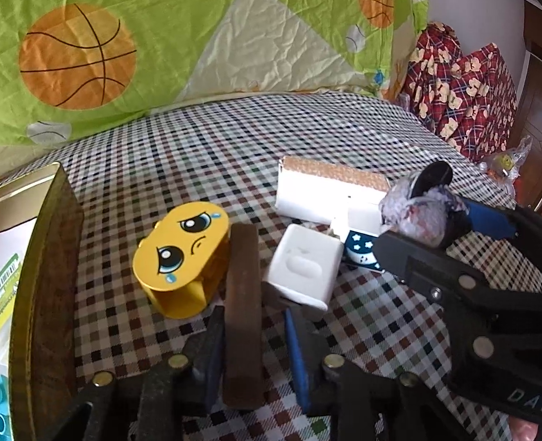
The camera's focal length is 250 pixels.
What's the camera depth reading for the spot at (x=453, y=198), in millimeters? 111 mm
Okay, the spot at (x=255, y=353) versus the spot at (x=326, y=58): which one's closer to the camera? the spot at (x=255, y=353)
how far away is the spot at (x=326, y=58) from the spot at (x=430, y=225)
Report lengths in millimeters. 432 mm
